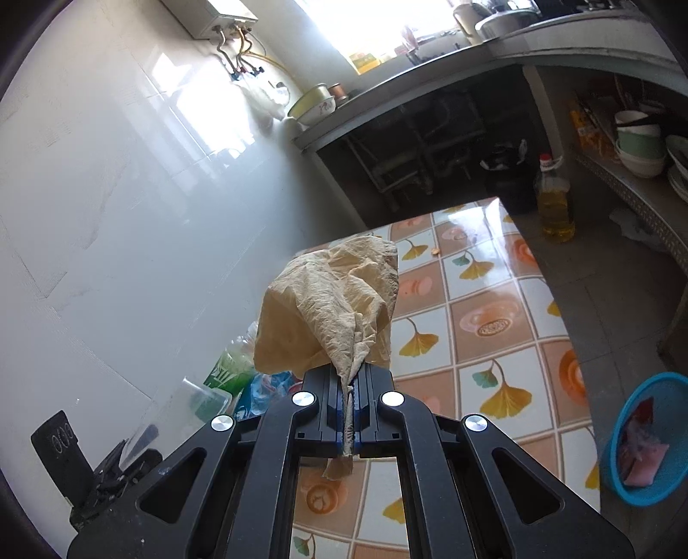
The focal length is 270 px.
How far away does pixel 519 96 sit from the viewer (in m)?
0.851

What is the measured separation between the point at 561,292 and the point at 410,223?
1.986 ft

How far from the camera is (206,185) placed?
639mm

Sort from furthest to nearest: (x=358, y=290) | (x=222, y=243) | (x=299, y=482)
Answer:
(x=222, y=243), (x=299, y=482), (x=358, y=290)

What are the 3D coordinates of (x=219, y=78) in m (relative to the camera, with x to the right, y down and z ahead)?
(-0.537, -0.833, 0.733)

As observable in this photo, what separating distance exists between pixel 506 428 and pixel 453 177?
1402 mm

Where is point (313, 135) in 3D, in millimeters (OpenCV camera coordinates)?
(-169, -654, 1028)

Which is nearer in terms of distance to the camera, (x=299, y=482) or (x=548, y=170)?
(x=299, y=482)

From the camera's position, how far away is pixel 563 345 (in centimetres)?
21.0

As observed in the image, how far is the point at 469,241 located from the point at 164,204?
681mm

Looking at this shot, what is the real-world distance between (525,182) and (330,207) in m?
0.895

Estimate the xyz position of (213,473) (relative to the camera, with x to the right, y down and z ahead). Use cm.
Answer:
(-3.3, 4.5, 4.5)

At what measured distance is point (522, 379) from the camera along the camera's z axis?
8.30 inches

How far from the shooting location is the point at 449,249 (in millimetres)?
419

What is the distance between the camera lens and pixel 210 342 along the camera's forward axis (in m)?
0.549

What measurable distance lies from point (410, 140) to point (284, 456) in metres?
1.508

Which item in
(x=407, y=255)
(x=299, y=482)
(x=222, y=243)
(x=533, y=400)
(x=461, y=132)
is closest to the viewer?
(x=533, y=400)

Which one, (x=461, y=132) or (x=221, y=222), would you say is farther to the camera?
(x=461, y=132)

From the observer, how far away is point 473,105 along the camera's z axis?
976 mm

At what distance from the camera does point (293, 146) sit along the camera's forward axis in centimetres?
105.0

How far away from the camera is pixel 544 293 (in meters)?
0.266

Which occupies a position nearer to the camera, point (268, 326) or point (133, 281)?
point (268, 326)

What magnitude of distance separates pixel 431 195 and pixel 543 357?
57.44 inches
